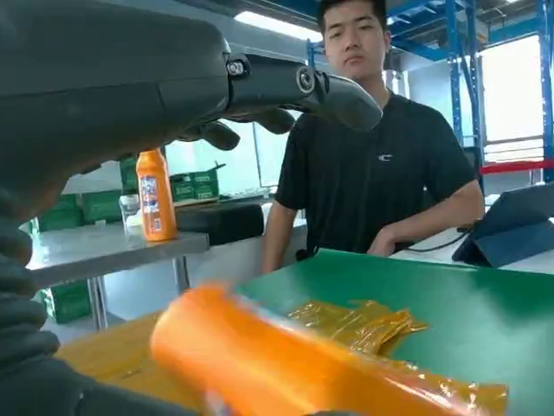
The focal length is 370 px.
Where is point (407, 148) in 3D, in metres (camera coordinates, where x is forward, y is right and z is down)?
(1.006, 0.359, -0.163)

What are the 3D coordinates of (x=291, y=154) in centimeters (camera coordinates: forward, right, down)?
(114.5, 4.5, -16.4)

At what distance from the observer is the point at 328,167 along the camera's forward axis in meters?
1.077

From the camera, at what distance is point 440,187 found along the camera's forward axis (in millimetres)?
1006

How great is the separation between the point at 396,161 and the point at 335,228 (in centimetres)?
26.0

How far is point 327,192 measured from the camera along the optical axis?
109.2 centimetres

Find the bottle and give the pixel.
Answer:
(283, 363)

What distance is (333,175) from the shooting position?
1.074m

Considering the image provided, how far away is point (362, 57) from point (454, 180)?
1.343 feet

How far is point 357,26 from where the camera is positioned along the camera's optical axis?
0.895 m

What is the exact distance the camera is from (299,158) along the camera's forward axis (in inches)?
44.51

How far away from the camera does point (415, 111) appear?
1.032m

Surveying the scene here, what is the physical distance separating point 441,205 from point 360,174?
0.766 ft

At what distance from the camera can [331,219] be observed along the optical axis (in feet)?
3.629
